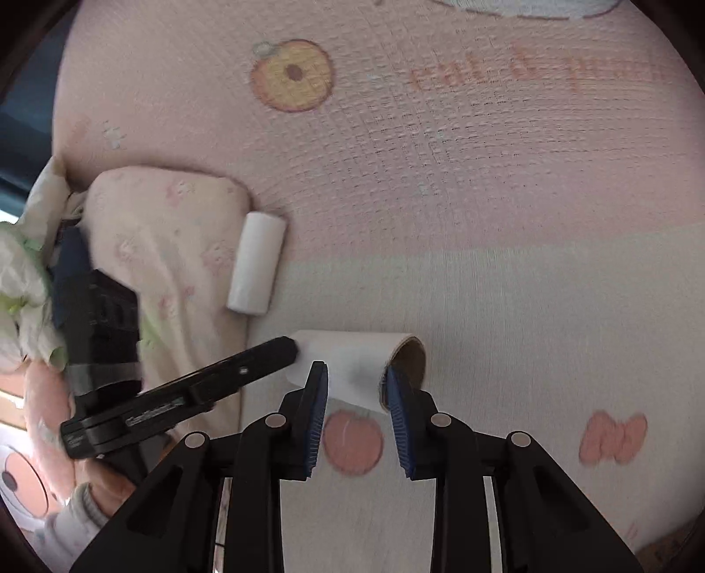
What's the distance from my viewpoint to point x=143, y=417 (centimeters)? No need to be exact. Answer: 9 centimeters.
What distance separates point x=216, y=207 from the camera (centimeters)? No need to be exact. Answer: 26 centimeters.
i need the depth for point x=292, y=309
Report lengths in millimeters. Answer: 254 millimeters.
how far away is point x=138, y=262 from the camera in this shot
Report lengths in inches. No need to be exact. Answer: 10 inches.
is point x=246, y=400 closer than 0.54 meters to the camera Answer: Yes.
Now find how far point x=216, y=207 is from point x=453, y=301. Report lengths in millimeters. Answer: 251 millimeters.
